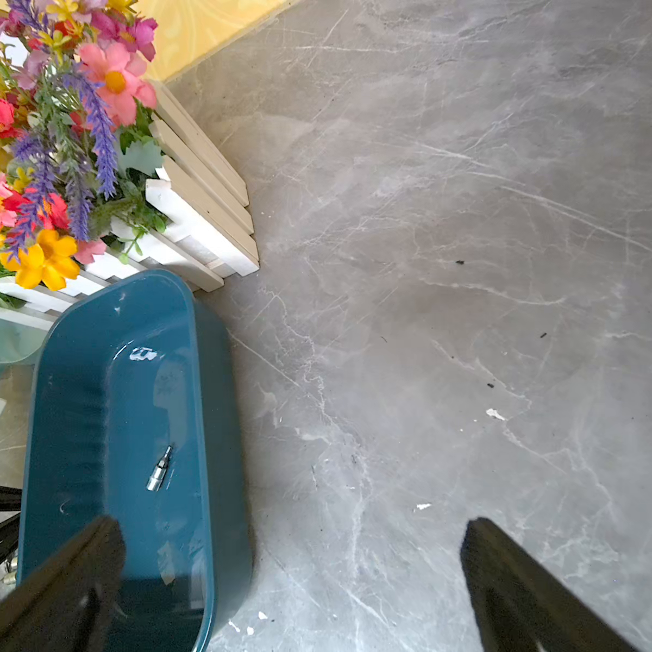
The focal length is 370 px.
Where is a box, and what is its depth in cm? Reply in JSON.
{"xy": [86, 394], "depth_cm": 33.9}
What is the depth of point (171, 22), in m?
0.43
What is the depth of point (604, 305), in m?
0.21
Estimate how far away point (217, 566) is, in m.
0.20
